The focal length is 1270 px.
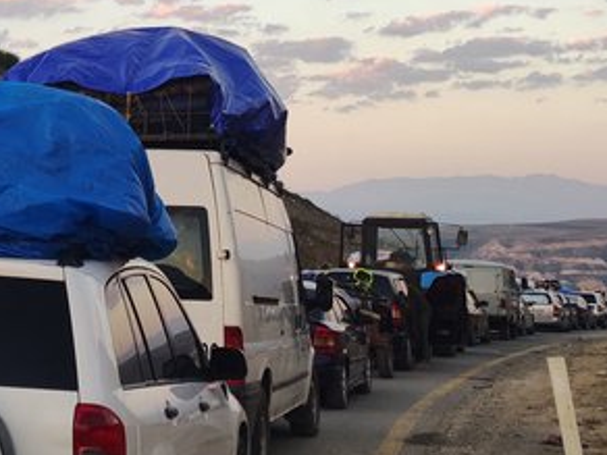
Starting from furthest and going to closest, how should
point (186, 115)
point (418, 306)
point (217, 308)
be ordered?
point (418, 306), point (186, 115), point (217, 308)

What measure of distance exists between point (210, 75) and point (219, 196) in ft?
6.44

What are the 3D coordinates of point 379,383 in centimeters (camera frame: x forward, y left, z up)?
(2055, -123, -253)

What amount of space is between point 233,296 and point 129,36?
11.7 feet

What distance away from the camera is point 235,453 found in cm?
683

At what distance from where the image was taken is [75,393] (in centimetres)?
439

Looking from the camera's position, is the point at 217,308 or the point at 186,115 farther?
the point at 186,115

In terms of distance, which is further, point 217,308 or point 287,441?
point 287,441

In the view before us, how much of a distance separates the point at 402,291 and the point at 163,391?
1826cm

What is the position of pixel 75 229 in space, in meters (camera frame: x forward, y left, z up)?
(5.12, 0.92, -0.01)

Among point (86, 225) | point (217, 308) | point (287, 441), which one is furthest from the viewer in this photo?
point (287, 441)

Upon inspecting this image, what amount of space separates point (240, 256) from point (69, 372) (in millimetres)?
4823

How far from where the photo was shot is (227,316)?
356 inches

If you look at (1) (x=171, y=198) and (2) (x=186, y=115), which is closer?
(1) (x=171, y=198)

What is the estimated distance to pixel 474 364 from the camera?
84.6 feet

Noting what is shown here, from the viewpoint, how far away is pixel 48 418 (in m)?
4.34

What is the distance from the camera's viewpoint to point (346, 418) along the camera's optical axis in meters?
15.1

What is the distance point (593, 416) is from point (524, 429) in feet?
6.24

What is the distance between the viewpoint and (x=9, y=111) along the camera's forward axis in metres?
5.48

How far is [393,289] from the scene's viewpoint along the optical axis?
22806mm

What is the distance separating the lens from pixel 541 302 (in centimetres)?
4835

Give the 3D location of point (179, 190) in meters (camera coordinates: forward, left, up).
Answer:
(9.19, 0.90, 0.27)

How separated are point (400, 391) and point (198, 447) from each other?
1356cm
